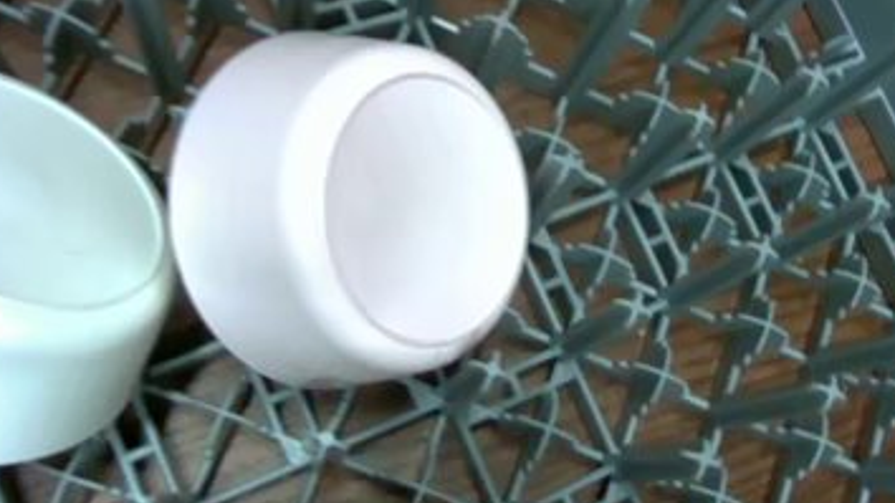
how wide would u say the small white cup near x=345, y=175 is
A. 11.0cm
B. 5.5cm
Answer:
A
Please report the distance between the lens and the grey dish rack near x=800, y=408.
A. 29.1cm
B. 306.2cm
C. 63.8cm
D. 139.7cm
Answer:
A
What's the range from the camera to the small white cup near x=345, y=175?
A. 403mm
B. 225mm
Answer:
B
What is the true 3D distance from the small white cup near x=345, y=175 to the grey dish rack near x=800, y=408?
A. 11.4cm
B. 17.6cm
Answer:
B
